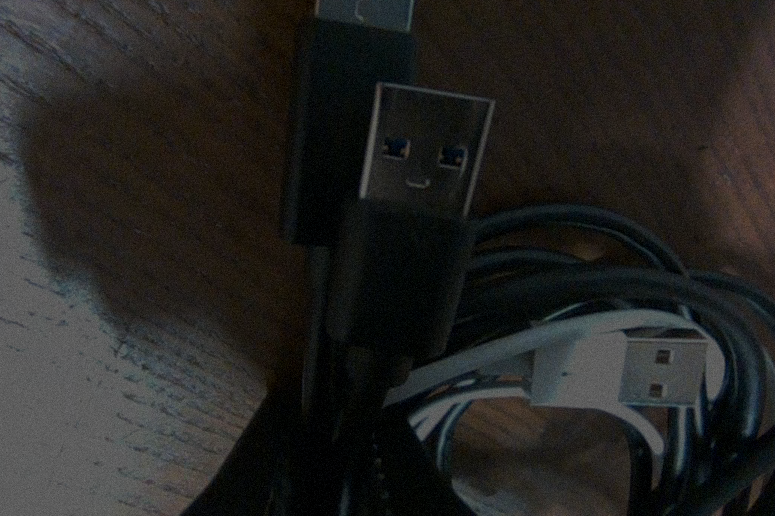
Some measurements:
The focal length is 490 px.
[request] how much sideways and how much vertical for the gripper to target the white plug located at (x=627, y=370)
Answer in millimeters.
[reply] Right by 41 mm; up by 28 mm
